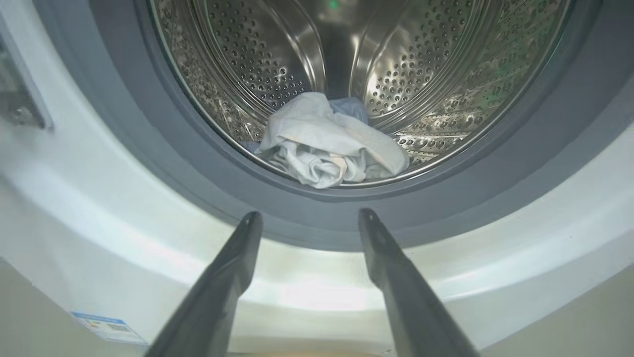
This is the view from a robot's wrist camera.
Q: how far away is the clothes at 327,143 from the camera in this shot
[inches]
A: Approximately 9.9 inches.
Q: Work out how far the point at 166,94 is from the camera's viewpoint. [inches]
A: Approximately 6.4 inches.
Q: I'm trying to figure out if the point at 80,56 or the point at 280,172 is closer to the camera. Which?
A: The point at 80,56.
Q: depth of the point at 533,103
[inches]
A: Approximately 7.0 inches.
